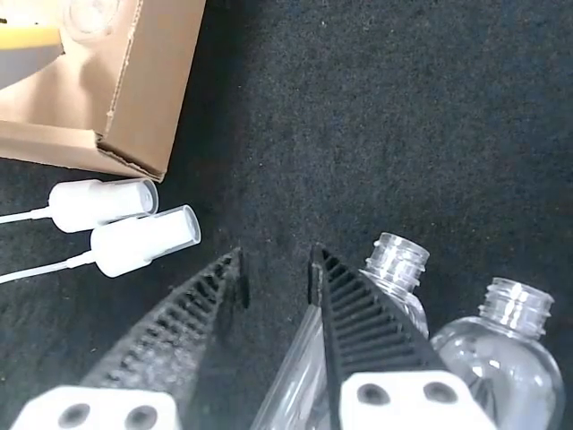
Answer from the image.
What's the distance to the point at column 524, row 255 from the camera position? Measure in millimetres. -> 178 millimetres
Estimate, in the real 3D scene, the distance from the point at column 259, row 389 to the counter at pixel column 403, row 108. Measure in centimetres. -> 15.4 centimetres
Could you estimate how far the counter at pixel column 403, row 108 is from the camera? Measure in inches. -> 7.9 inches
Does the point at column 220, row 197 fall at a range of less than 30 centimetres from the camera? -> yes
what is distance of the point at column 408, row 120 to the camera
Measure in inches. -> 7.8 inches
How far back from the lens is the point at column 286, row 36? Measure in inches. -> 8.4 inches
